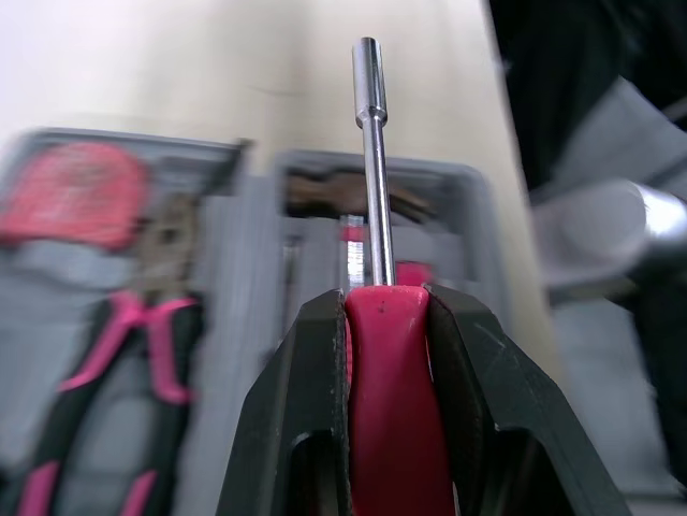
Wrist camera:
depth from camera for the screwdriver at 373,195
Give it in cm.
around 11 cm

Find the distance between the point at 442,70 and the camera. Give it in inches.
around 11 in

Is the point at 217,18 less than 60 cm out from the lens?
yes

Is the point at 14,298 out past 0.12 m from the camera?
yes

